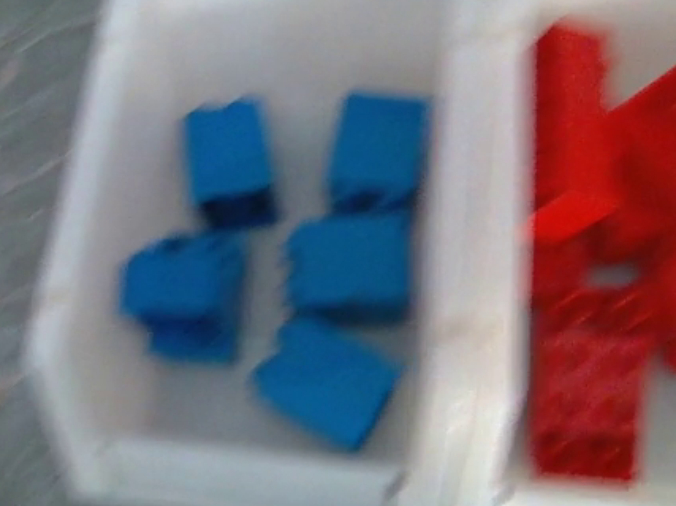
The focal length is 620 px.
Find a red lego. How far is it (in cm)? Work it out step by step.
Pixel: (573, 185)
Edge pixels: (573, 234), (578, 28)
Size in the image = sqrt((578 - 573)^2 + (234 - 28)^2) = 206 px
True size: about 6.3 cm
Depth = focal length * true size / size in the image = 620 * 6.3 / 206 = 19.0 cm
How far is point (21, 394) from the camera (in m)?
0.258
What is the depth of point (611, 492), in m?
0.174
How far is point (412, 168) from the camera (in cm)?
21.9
